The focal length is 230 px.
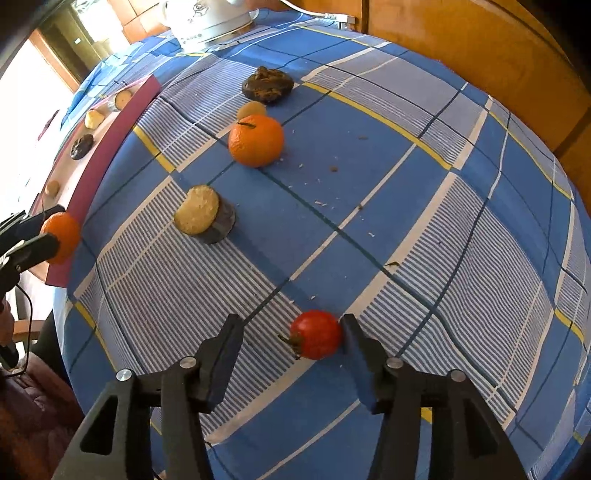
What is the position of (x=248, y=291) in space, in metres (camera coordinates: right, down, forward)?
(-0.025, 0.020, 0.135)

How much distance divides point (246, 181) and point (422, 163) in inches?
5.40

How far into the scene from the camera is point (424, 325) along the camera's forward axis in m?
0.12

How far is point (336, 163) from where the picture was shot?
15.3cm

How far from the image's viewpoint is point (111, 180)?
163 mm

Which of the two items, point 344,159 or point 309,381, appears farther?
point 344,159

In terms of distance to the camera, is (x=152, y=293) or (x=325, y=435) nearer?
(x=325, y=435)

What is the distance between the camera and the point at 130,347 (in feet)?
0.42

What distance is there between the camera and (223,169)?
162 millimetres

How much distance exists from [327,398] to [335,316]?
0.05 m

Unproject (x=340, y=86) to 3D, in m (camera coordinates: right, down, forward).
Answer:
(0.050, -0.173, 0.176)

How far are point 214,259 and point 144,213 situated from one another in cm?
8.4

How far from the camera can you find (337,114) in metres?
0.17

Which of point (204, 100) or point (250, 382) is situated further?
point (204, 100)

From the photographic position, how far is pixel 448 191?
13.6cm

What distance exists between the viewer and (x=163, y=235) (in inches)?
5.96

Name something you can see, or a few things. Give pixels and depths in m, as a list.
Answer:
- dark brown fruit [268, 86]: 0.160 m
- small red tomato [316, 334]: 0.105 m
- small tan fruit [251, 110]: 0.155 m
- cut pale slice [203, 214]: 0.126 m
